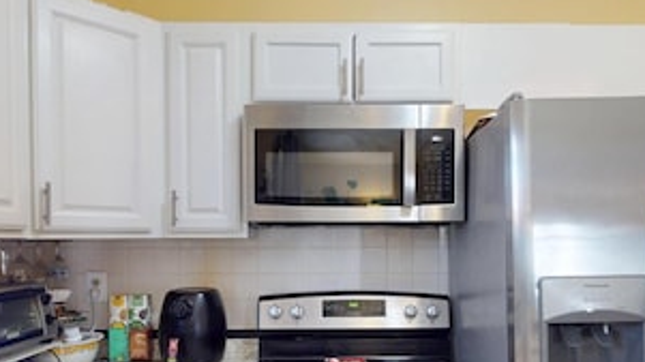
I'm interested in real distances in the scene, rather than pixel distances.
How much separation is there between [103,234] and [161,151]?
1.11ft

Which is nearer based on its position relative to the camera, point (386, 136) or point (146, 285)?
point (386, 136)

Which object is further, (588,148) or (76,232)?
(76,232)

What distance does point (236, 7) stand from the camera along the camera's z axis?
7.43 ft

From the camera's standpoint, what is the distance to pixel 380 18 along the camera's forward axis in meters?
2.25

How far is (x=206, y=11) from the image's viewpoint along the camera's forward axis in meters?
2.26

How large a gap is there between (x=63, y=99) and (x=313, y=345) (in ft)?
3.90

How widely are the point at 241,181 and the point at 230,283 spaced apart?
1.59 feet

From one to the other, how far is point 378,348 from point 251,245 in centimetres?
64

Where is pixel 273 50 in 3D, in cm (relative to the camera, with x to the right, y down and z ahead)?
(-17, -43, 193)

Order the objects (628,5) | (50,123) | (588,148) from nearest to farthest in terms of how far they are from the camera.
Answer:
(588,148) → (50,123) → (628,5)

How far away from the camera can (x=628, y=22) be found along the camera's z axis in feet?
7.33

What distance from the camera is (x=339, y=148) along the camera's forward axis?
5.86ft

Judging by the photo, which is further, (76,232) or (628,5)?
(628,5)

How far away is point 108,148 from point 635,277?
5.07ft

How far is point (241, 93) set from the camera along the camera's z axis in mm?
1916

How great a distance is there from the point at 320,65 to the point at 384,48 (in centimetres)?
23

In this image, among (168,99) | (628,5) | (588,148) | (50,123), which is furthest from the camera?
(628,5)

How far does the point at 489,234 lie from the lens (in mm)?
1503

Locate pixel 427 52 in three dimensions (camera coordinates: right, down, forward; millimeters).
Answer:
(362, -428, 1919)

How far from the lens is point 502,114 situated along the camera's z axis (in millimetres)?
1434

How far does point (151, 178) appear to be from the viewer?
1.83 metres

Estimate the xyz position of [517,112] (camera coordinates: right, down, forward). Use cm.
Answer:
(48, -16, 135)
